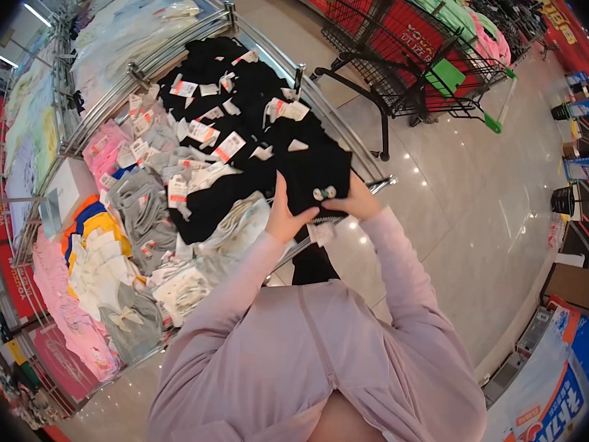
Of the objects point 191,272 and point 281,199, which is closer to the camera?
point 281,199

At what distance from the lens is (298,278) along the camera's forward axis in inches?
31.12

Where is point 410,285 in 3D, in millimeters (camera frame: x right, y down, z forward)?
(193, 107, 331)

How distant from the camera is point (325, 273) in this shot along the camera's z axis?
818 millimetres

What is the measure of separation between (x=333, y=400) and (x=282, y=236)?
273 mm

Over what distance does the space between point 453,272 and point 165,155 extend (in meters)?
2.02

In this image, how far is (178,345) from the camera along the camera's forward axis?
11.30 inches

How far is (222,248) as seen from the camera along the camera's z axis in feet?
1.79

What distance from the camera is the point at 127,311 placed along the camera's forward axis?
1.748ft

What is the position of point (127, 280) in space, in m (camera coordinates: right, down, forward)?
(-0.497, 0.177, 0.521)

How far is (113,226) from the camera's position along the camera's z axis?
21.05 inches

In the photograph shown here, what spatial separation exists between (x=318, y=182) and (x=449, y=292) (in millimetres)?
1715

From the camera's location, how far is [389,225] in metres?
0.35

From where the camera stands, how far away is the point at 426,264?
1466 millimetres

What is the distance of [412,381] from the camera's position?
188 mm

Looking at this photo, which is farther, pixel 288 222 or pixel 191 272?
pixel 191 272

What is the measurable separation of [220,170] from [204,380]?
465 mm

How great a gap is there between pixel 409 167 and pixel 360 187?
4.317 feet

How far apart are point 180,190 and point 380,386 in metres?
0.59

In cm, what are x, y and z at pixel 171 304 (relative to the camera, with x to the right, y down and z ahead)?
(-33.3, 22.5, 51.8)
